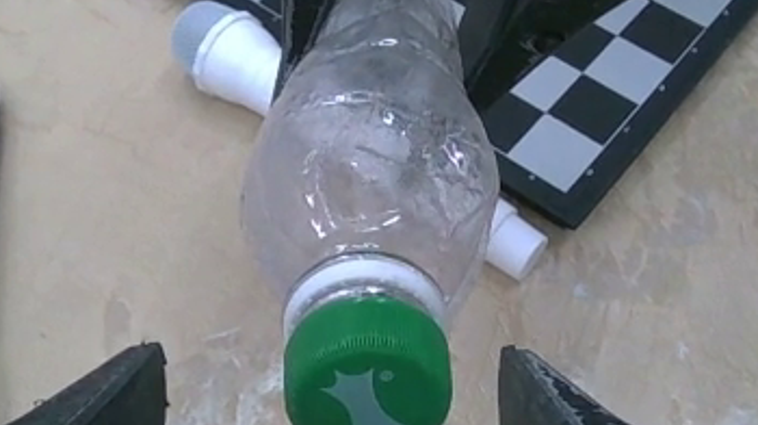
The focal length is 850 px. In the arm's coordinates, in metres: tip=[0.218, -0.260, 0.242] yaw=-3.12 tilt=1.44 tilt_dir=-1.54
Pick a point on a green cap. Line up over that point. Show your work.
Green cap: pixel (367, 380)
Going straight down, the gripper lands at: (328, 369)
Offset right in the image ≈ 0.007 m
Offset up in the image ≈ -0.004 m
Image right, in the arm's axes = (cos(yaw), sin(yaw)) = (cos(-3.12), sin(-3.12)) = (-1.000, -0.022)
Image up, in the arm's axes = (-sin(yaw), cos(yaw)) = (0.022, -1.000)
Move = offset right × image right + offset up × image up = 0.007 × (-1.000, -0.022) + (-0.004) × (0.022, -1.000) = (-0.007, 0.004) m
New position = tip + move = (0.218, -0.260) + (-0.007, 0.004) = (0.211, -0.256) m
Length of the move = √((-0.007)² + 0.004²) = 0.008 m
Lined up to begin with (within 0.02 m)? 0.008 < 0.02, so yes
